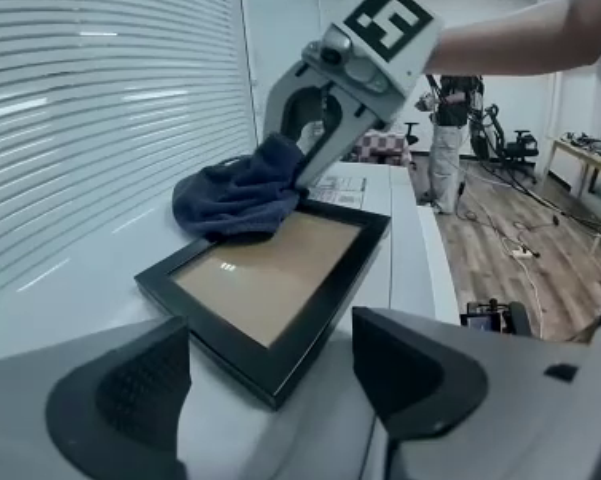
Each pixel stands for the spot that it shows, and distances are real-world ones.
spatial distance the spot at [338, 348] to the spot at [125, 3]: 0.62m
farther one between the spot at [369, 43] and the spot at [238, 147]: The spot at [238, 147]
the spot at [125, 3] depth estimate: 0.24m
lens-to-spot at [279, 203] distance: 0.19m
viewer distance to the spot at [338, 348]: 0.12m
